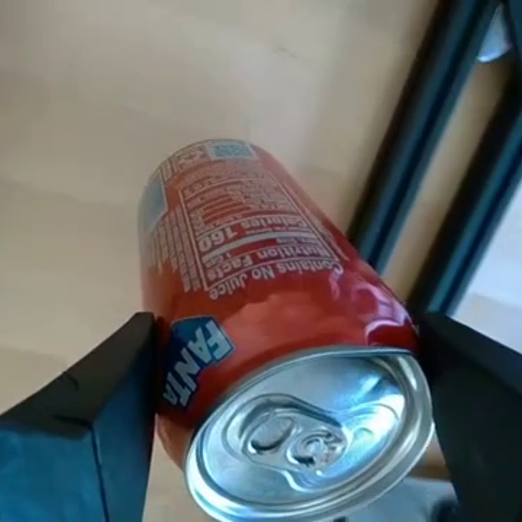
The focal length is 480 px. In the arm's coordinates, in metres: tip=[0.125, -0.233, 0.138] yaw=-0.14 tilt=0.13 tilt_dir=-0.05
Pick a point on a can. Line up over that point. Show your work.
Can: at (296, 425)
Spot straight below the gripper: (288, 341)
Gap right in the image: about -0.002 m
Gap up in the image: about -0.007 m
Image right, in the arm's axes = (cos(yaw), sin(yaw)) = (cos(-0.14), sin(-0.14)) = (0.990, -0.140)
Image up, in the arm's axes = (-sin(yaw), cos(yaw)) = (0.140, 0.990)
Move = gap right * image right + gap up * image up = -0.002 * (0.990, -0.140) + (-0.007) * (0.140, 0.990) = (-0.003, -0.007) m
New position = tip + move = (0.125, -0.233) + (-0.003, -0.007) = (0.122, -0.240) m
Length of the move = sqrt((-0.003)^2 + (-0.007)^2) = 0.008 m
Already lined up (within 0.02 m)? 0.008 < 0.02, so yes
